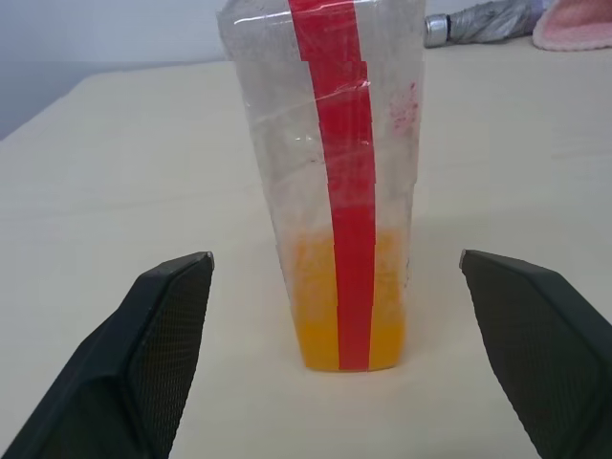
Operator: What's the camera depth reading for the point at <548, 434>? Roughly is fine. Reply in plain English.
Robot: From the look of it, the point at <548, 434> is 69 mm from the camera.
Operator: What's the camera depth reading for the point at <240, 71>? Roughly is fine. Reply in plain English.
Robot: From the look of it, the point at <240, 71> is 102 mm from the camera.
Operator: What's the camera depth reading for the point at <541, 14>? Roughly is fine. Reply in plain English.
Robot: From the look of it, the point at <541, 14> is 459 mm from the camera.
